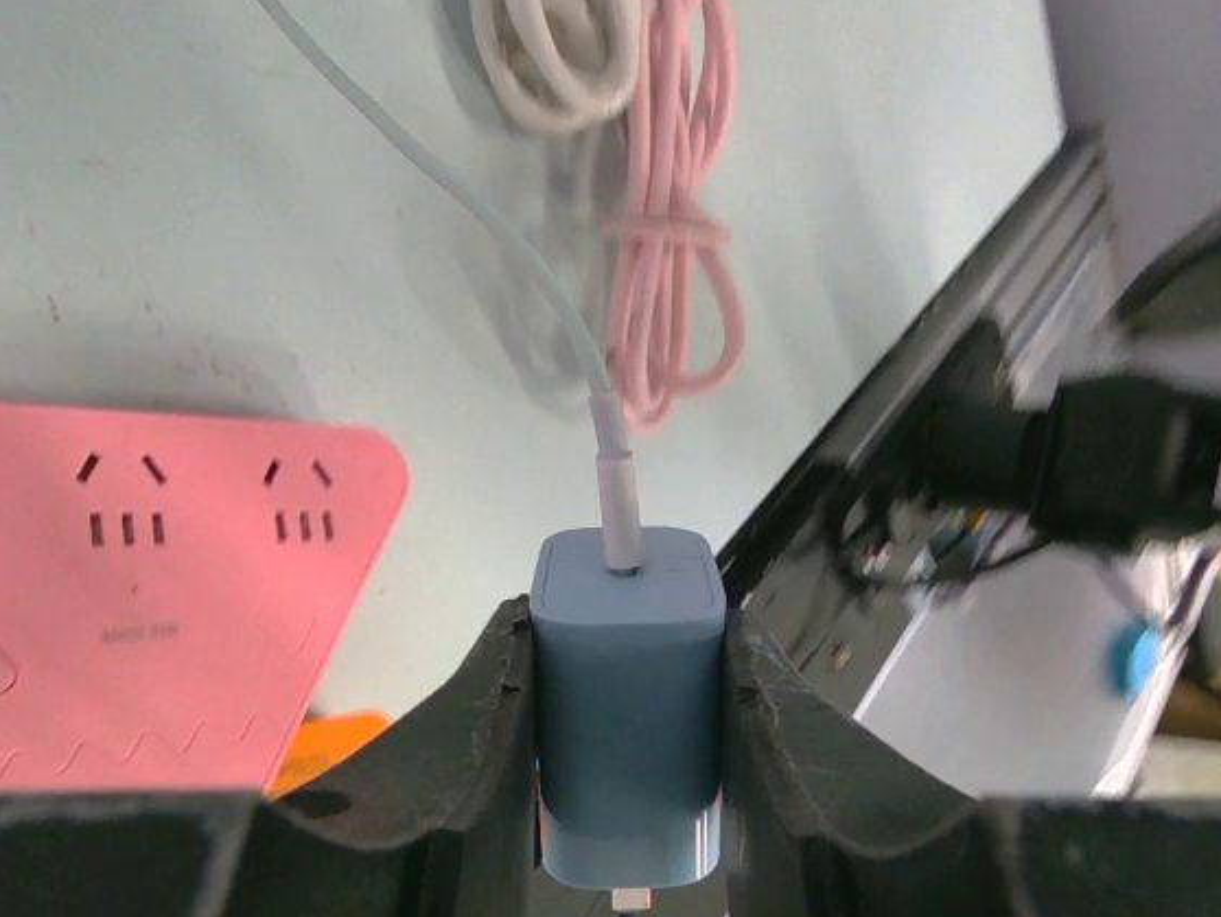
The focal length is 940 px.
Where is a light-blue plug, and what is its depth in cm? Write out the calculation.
Location: (629, 631)
Edge pixels: (628, 576), (628, 887)
Apparent size = 887 - 576 = 311 px
True size ~ 4.4 cm
Distance = focal length * true size / apparent size = 940 * 4.4 / 311 = 13.3 cm
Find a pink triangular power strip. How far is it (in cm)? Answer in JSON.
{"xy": [49, 587], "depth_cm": 19.4}
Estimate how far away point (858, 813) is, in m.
0.070
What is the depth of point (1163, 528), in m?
0.418
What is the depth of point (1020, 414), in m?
0.487
